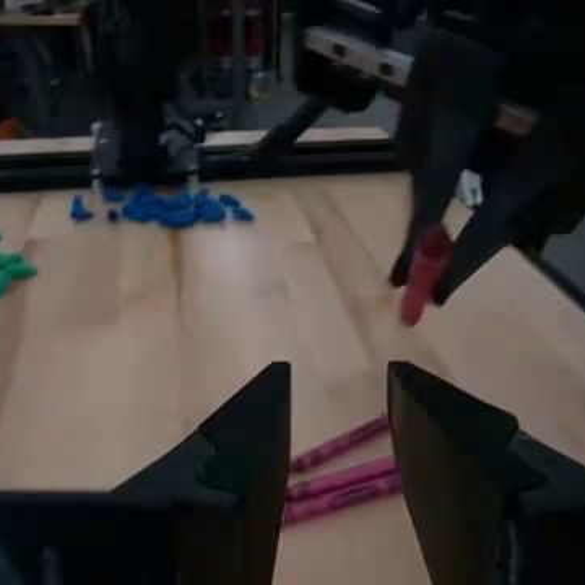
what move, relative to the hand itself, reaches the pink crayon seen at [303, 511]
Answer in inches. left by 0.4 in / down by 5.8 in / forward by 5.0 in
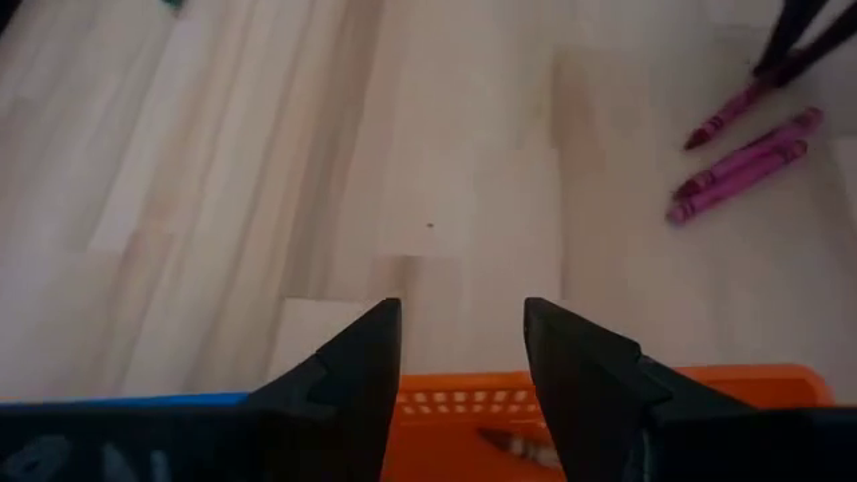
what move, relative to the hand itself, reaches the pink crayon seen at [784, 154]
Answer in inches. right by 6.7 in / up by 0.9 in / forward by 5.0 in
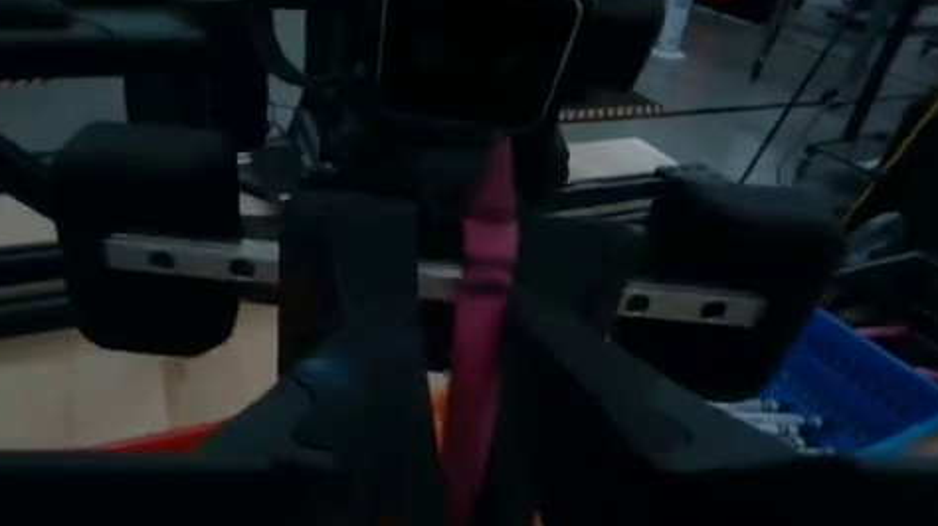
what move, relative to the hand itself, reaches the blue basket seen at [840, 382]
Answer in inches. right by 10.2 in / down by 6.8 in / forward by 8.8 in
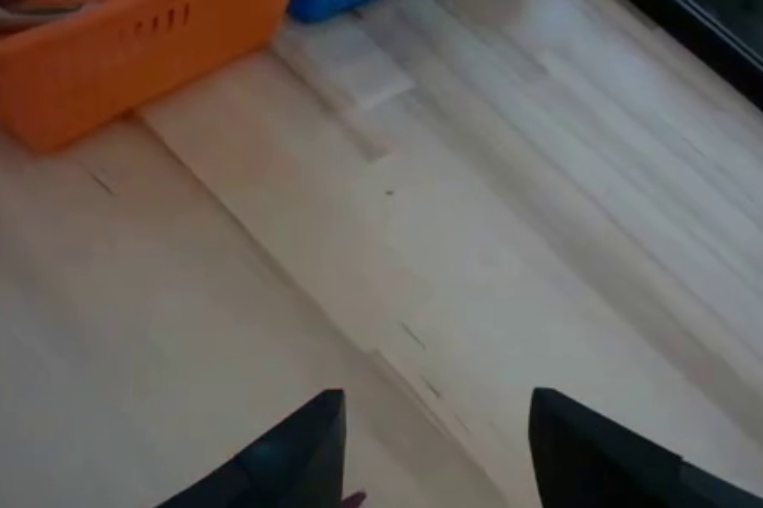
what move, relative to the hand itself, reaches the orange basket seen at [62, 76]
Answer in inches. left by 4.5 in / up by 2.5 in / forward by 3.6 in
